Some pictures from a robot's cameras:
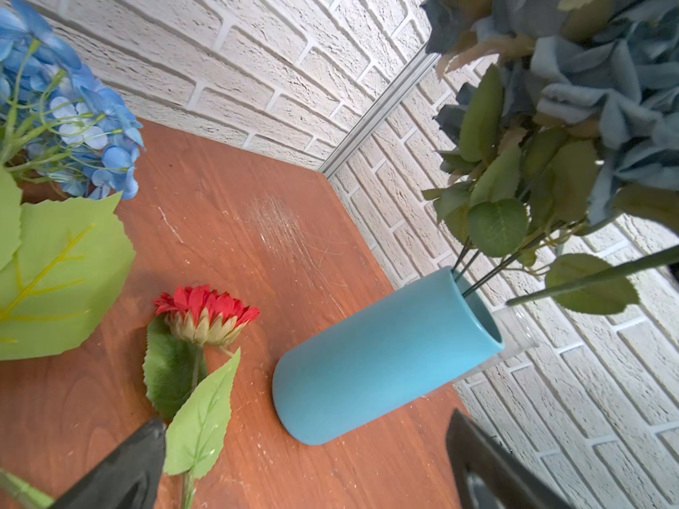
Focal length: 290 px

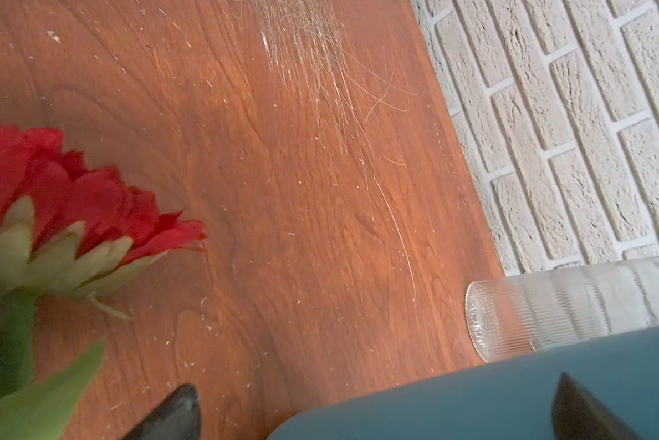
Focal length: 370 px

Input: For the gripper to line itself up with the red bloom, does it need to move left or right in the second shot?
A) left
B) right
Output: A
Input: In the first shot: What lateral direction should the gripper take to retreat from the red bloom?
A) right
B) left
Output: A
